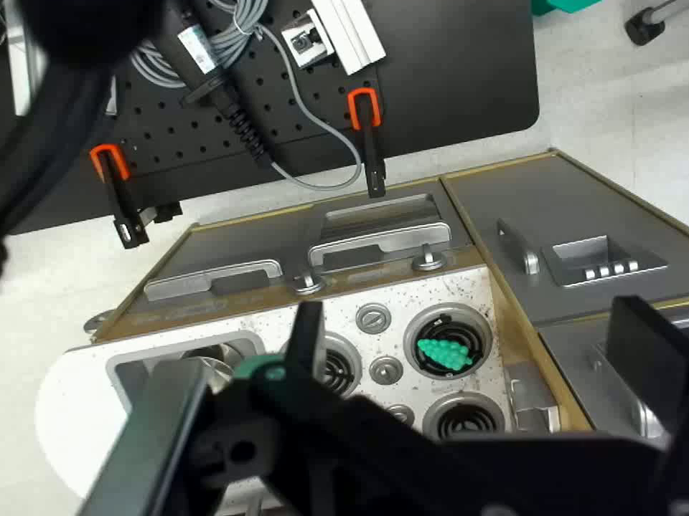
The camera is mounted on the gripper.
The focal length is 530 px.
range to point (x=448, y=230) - 86.7cm
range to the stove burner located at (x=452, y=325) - 77.5cm
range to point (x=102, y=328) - 89.6cm
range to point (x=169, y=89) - 52.6cm
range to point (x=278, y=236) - 110.6cm
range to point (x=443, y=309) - 77.6cm
